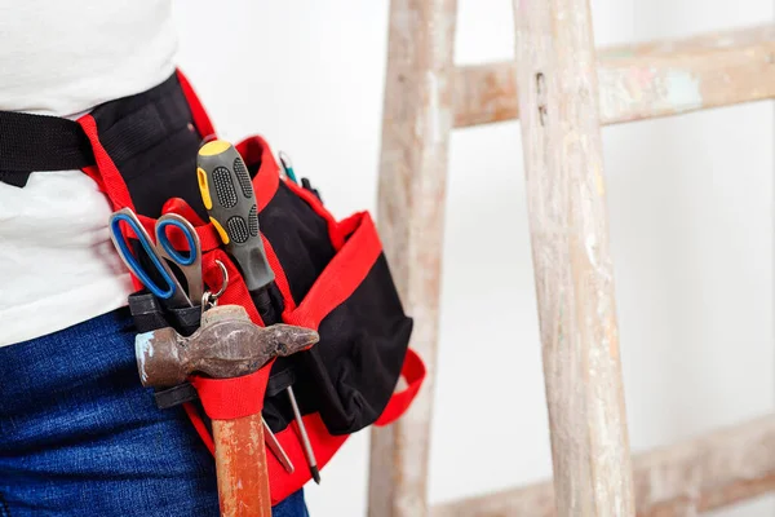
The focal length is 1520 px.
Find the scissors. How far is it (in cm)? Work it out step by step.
Pixel: (162, 256)
Opposite edges: (118, 211), (200, 299)
Size in pixels = √((200 - 118)² + (299 - 211)²) = 120 px
True size ≈ 7.3 cm
Depth = focal length · true size / size in pixels = 1520 · 7.3 / 120 = 92.5 cm
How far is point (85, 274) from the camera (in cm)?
93.9
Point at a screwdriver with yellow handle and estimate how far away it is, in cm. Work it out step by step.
Pixel: (243, 238)
Opposite edges: (212, 142), (318, 481)
Size in pixels = √((318 - 212)² + (481 - 142)²) = 355 px
True size ≈ 21.3 cm
Depth = focal length · true size / size in pixels = 1520 · 21.3 / 355 = 91.2 cm
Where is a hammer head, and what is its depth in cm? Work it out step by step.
Pixel: (216, 348)
Opposite edges: (137, 359), (317, 332)
Size in pixels = √((317 - 137)² + (359 - 332)²) = 182 px
True size ≈ 10.7 cm
Depth = focal length · true size / size in pixels = 1520 · 10.7 / 182 = 89.4 cm
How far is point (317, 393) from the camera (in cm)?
98.9
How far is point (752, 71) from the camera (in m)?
1.180
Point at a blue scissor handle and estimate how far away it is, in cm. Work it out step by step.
Pixel: (147, 250)
Opposite edges: (115, 215), (168, 297)
Size in pixels = √((168 - 115)² + (297 - 215)²) = 98 px
True size ≈ 6.0 cm
Depth = focal length · true size / size in pixels = 1520 · 6.0 / 98 = 93.1 cm
